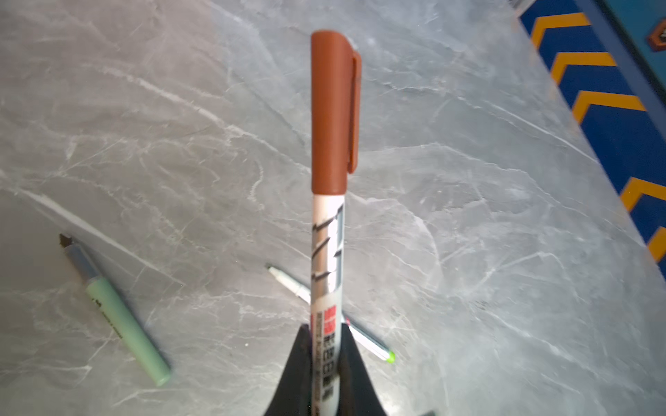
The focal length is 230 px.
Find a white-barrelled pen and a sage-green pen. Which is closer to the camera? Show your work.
White-barrelled pen: at (328, 259), depth ≈ 7.0 cm
Sage-green pen: at (122, 317), depth ≈ 16.0 cm
Comparison: 7.0 < 16.0
Closer: white-barrelled pen
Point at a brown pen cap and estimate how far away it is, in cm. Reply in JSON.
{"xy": [331, 107], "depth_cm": 6.3}
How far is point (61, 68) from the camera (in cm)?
20.0
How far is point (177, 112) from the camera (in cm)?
21.6
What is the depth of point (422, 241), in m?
0.249
